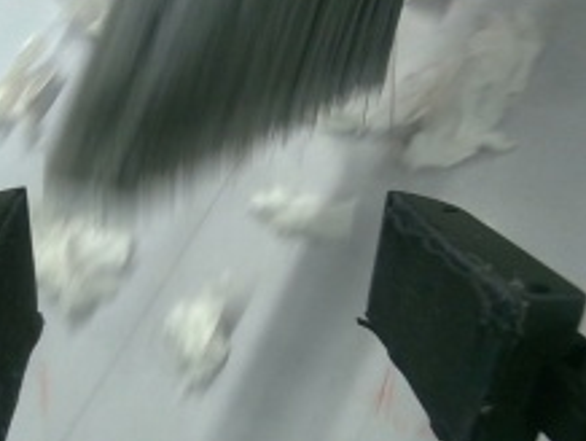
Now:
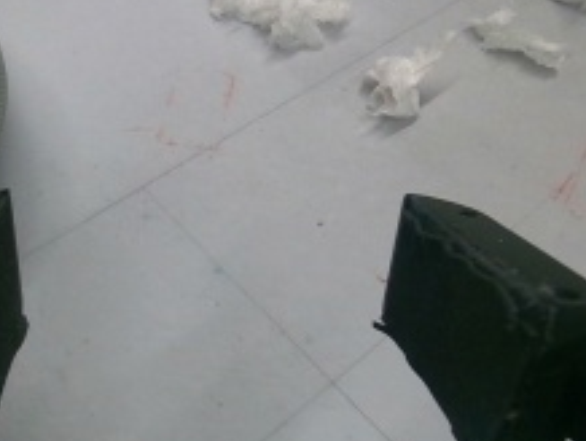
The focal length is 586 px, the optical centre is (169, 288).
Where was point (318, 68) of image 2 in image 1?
[121, 322]
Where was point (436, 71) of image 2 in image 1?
[235, 278]
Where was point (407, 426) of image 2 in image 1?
out of view
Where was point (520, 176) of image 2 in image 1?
[340, 389]
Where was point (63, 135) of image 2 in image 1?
out of view
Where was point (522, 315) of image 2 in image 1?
on the gripper
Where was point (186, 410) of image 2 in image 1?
out of view
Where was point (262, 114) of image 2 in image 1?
[82, 407]
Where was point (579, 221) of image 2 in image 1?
[405, 427]
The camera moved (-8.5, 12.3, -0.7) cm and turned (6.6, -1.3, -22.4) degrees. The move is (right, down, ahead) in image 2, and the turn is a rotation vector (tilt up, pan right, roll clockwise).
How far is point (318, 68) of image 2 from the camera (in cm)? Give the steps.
In image 1: (121, 322)
Lens distortion: small
With the camera's turn undone = (121, 322) rotated by (-6.6, 1.3, 22.4) degrees = (111, 370)
Disparity in y = 370 - 68 = 302 px
Pixels from centre = 370 - 288 = 82 px
Depth = (focal length · move down - pixels from centre · move ahead) / disparity = (586 · 12.3 - 82 · (-0.7)) / 302 = (7207.8 - (-57.4)) / 302 = 7265.2 / 302 = 24.1 cm
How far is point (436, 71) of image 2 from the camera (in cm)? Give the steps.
In image 1: (235, 278)
Lens distortion: small
With the camera's turn undone = (235, 278) rotated by (-6.6, 1.3, 22.4) degrees = (234, 373)
Disparity in y = 373 - 71 = 302 px
Pixels from centre = 373 - 288 = 85 px
Depth = (focal length · move down - pixels from centre · move ahead) / disparity = (586 · 12.3 - 85 · (-0.7)) / 302 = (7207.8 - (-59.5)) / 302 = 7267.3 / 302 = 24.1 cm
